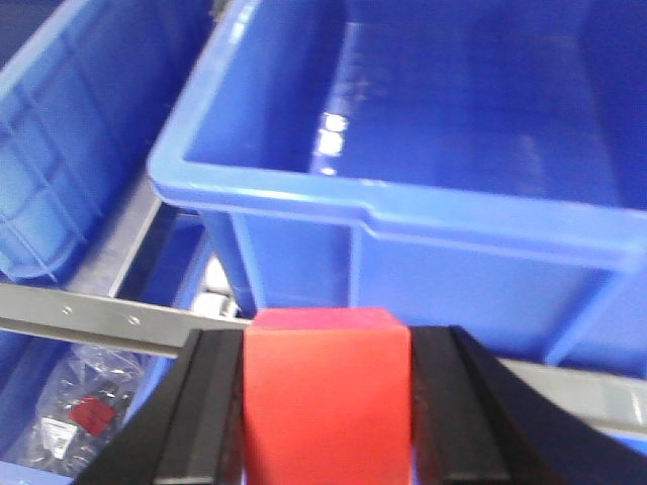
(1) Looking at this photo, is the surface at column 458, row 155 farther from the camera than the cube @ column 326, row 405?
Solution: yes
